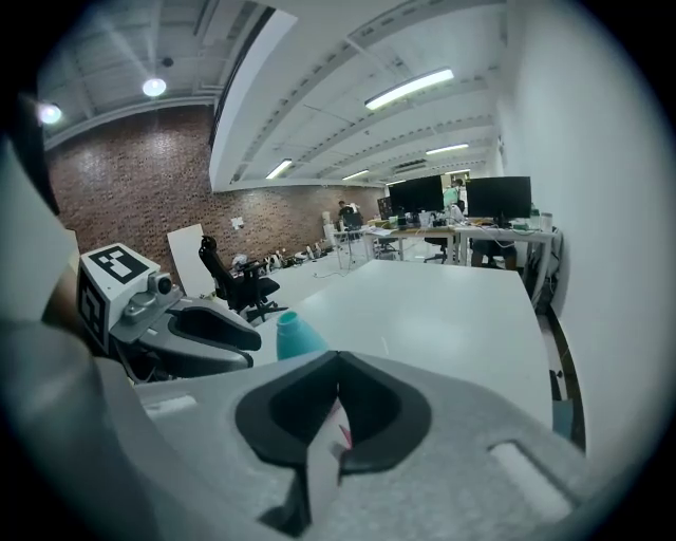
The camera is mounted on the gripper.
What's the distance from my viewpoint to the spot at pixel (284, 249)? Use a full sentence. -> Relative to the camera, the spot at pixel (284, 249) sits at a depth of 467.3 centimetres.
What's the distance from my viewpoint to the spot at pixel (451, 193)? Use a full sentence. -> Relative to the camera, the spot at pixel (451, 193) sits at a depth of 194.1 centimetres.
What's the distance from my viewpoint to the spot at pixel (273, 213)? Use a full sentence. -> Relative to the camera, the spot at pixel (273, 213) sits at a depth of 428.6 centimetres.
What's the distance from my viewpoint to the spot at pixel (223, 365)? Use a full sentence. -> Relative to the camera, the spot at pixel (223, 365) sits at a depth of 9.2 centimetres.
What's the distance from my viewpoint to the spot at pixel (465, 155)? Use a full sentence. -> Relative to the camera, the spot at pixel (465, 155) sits at a depth of 387.4 centimetres.
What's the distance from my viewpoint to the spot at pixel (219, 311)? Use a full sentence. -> Relative to the camera, the spot at pixel (219, 311) sits at a depth of 16.1 centimetres.
